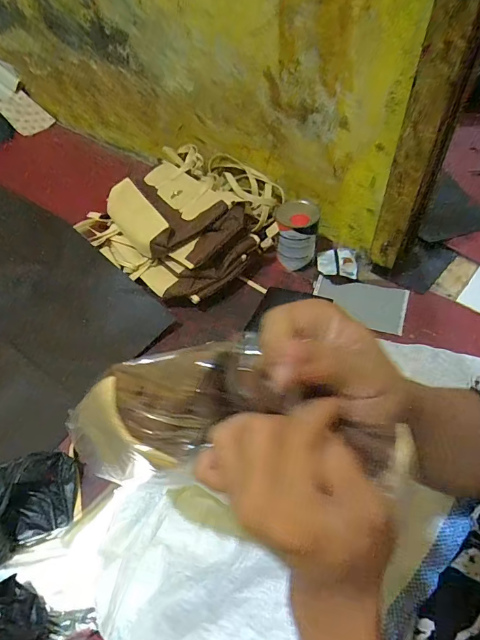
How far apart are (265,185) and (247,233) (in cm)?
18.6

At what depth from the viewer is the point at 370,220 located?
934 millimetres

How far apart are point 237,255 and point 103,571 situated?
67.0 cm

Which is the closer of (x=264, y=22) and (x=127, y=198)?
(x=264, y=22)

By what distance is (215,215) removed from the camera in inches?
36.47

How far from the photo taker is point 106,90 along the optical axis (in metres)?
1.349

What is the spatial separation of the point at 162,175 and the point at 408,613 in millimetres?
1099

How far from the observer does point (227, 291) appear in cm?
96.9

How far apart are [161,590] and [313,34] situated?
98.5cm

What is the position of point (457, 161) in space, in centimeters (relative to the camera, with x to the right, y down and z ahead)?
(44.8, -32.7, 83.1)

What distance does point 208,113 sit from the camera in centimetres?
112.0

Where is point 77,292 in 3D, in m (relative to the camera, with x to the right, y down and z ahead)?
(-0.379, -0.064, 0.944)

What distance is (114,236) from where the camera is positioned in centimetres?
105.8

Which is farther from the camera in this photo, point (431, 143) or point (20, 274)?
point (20, 274)

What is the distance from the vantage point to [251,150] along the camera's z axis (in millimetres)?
1062

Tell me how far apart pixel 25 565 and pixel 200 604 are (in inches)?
12.89

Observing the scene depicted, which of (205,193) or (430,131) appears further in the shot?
(205,193)

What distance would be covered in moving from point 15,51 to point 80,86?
0.470 m

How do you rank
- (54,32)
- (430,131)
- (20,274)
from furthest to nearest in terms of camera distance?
(54,32) > (20,274) > (430,131)

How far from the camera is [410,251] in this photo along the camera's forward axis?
3.252 feet

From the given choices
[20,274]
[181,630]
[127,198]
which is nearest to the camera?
[181,630]

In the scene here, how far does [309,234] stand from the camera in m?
0.947

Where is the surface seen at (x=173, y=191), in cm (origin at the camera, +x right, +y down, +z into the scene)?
(-17.6, -34.2, 107.3)
